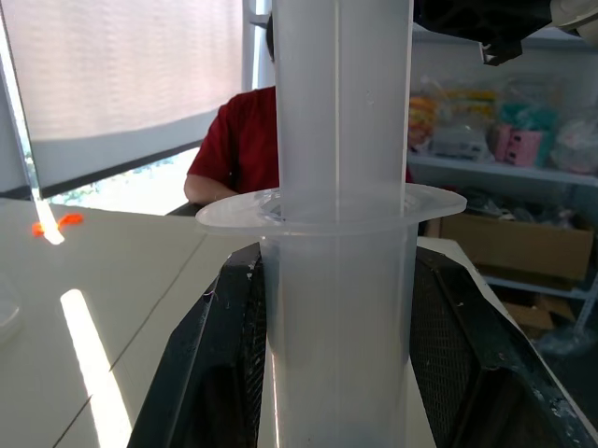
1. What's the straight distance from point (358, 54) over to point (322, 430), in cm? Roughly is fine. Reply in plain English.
Around 9 centimetres.
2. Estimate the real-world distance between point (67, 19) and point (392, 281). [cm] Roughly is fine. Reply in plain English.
Approximately 115 centimetres.
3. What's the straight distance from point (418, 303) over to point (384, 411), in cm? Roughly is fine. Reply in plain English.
Around 3 centimetres, point to point.
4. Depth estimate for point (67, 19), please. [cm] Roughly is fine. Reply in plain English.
That's 91 centimetres.
